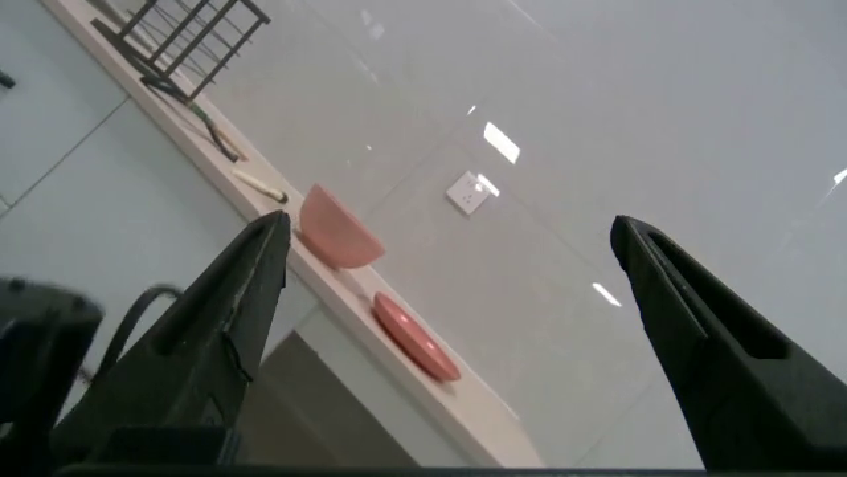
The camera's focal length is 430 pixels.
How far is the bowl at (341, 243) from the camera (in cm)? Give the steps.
Real span ≈ 11.9 cm
Edges: (303, 204), (363, 265)
Span in the image = √((363 − 303)² + (265 − 204)²) = 86 px
Depth = focal length × real span ÷ span in the image = 430 × 11.9 ÷ 86 = 59.5 cm
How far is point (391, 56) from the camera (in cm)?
117.1
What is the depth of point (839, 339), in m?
0.96
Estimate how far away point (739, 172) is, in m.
1.03
